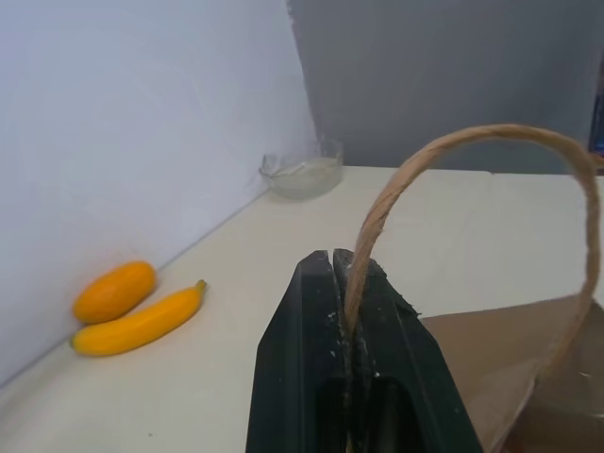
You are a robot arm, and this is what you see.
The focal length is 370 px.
<question>What distance is point (280, 35) from the camera at?</question>
<answer>around 73.6 cm</answer>
<question>From where this photo was taken, how far away is point (423, 333)?</question>
<answer>around 6.3 cm</answer>
<question>What depth does the camera see point (349, 344) at?</question>
<answer>around 6.2 cm</answer>
<question>How far is point (162, 333) from where the picture was taken?</question>
<answer>around 46.5 cm</answer>
<question>So how far away from us is point (103, 281) in this picture?</question>
<answer>around 52.3 cm</answer>
<question>Based on this photo, what's the distance between point (103, 281) and point (96, 310)?</question>
<answer>around 4.0 cm</answer>
